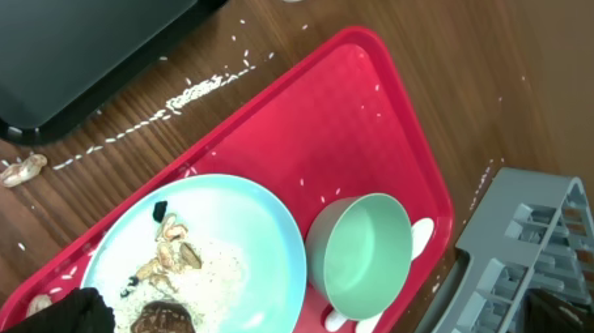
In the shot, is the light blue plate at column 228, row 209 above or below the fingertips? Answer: In the shot, the light blue plate at column 228, row 209 is above the fingertips.
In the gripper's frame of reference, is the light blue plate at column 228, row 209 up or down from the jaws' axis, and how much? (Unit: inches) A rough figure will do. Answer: Shift 4in down.
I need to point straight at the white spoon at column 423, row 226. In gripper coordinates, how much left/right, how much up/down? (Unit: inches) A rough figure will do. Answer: Go 5in to the right and 9in down.
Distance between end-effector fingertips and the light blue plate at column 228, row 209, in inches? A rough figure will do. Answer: It measures 10in.
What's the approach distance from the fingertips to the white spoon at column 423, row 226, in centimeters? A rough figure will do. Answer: The white spoon at column 423, row 226 is 34cm ahead.
